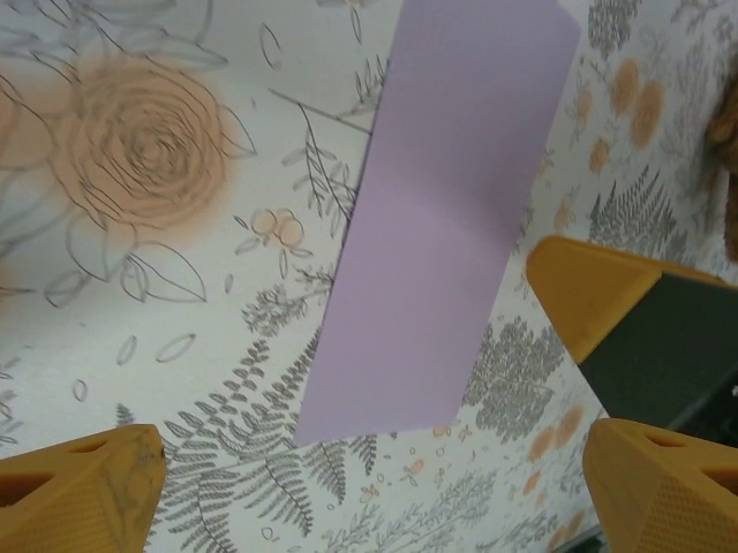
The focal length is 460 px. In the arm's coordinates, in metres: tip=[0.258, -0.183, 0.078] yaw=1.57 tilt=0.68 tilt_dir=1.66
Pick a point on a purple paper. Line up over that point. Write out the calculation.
Purple paper: at (480, 66)
Spot straight below the gripper: (234, 324)
Gap right in the image ≈ 0.112 m
Gap up in the image ≈ 0.076 m
Image right, in the arm's axes = (cos(yaw), sin(yaw)) = (cos(1.57), sin(1.57)) = (0.001, 1.000)
Image up, in the arm's axes = (-sin(yaw), cos(yaw)) = (-1.000, 0.001)
Move = gap right · image right + gap up · image up = 0.112 · (0.001, 1.000) + 0.076 · (-1.000, 0.001) = (-0.076, 0.112) m
Target = tip + move = (0.258, -0.183) + (-0.076, 0.112) = (0.182, -0.071) m
Distance to move = √((-0.076)² + 0.112²) = 0.135 m
Lined up before moving (within 0.02 m)? 0.135 ≥ 0.02, so no
